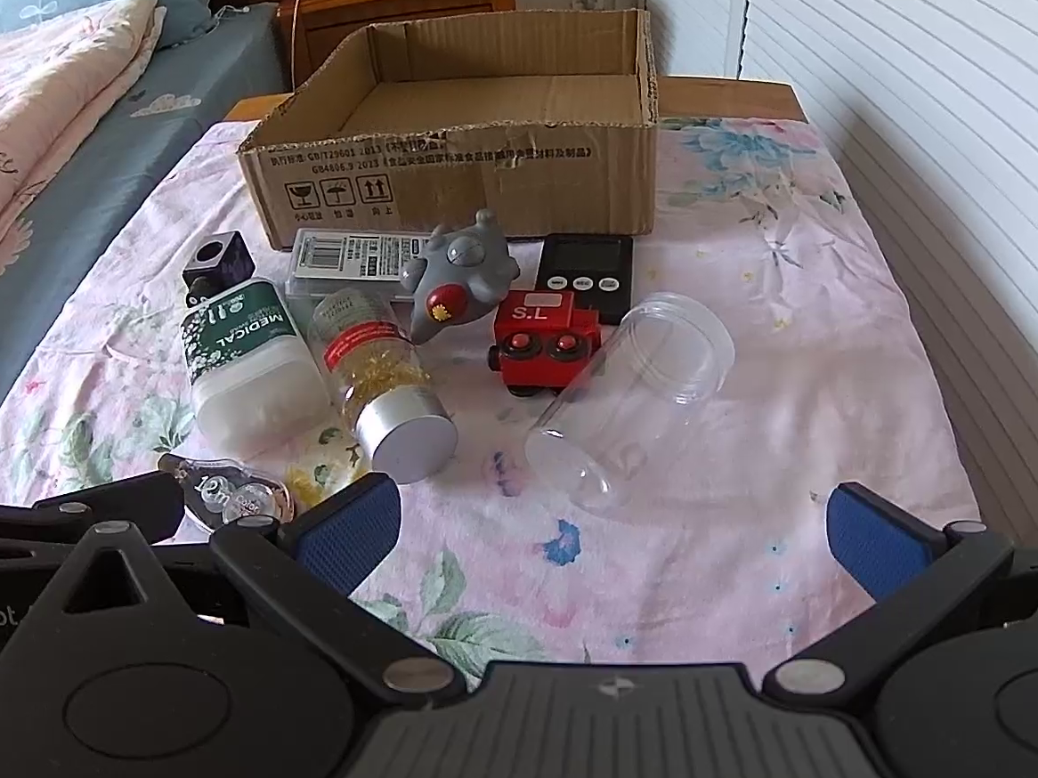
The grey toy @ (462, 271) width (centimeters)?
Around 5.3 cm
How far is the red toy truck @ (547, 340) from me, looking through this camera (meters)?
Around 0.306 m
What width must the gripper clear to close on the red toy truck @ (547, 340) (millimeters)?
Around 48 mm
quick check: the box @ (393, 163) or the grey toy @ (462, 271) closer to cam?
The grey toy
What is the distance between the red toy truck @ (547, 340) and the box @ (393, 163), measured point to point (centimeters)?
Around 14.7 cm
